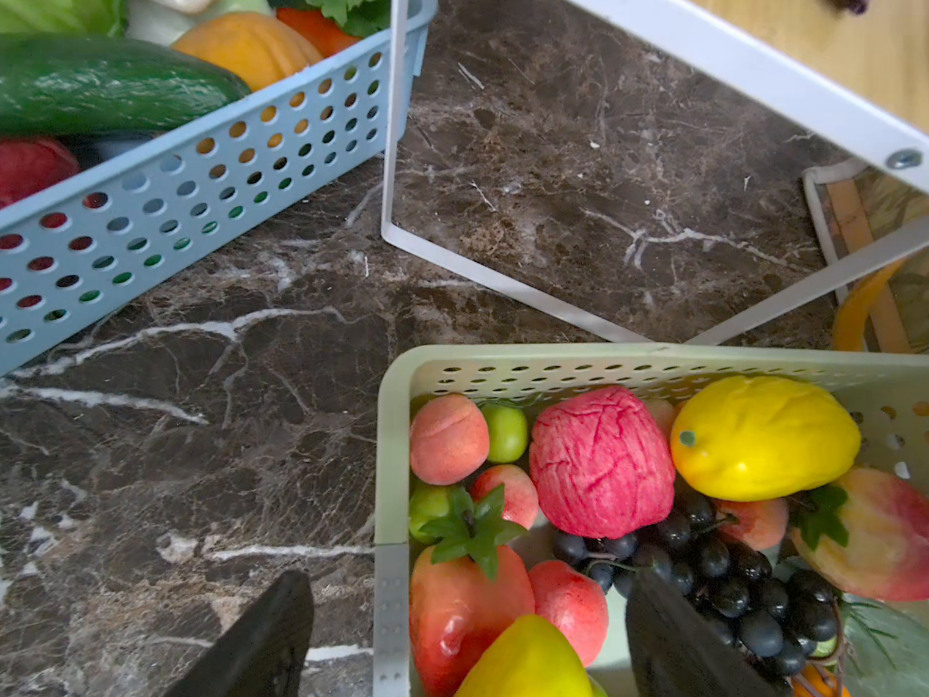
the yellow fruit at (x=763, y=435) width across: 2.0 in
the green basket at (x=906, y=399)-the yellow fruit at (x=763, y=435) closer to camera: The yellow fruit
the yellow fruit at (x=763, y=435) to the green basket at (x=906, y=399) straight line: 5.4 in
